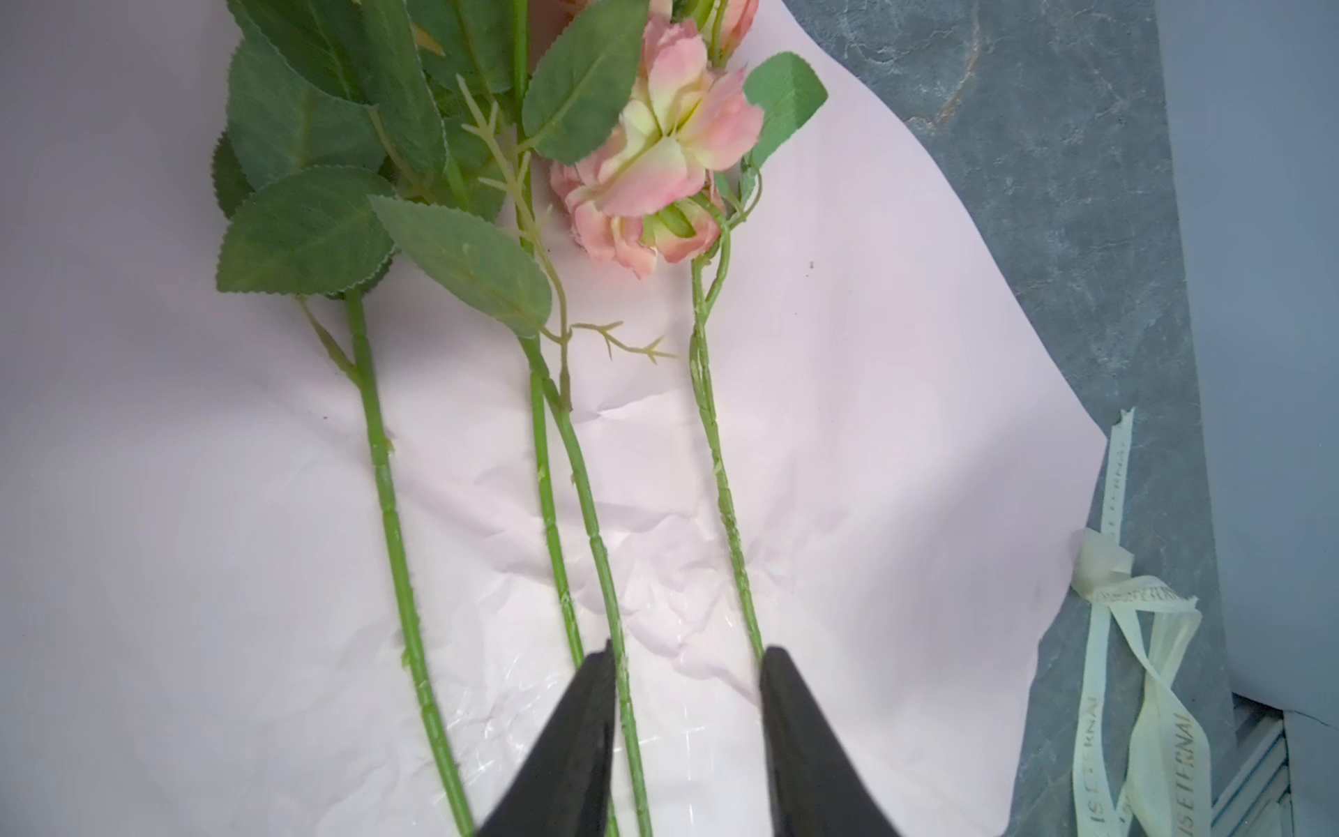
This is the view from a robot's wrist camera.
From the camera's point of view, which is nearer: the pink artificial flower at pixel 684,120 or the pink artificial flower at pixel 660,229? the pink artificial flower at pixel 684,120
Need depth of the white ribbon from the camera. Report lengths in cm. 33.2 centimetres
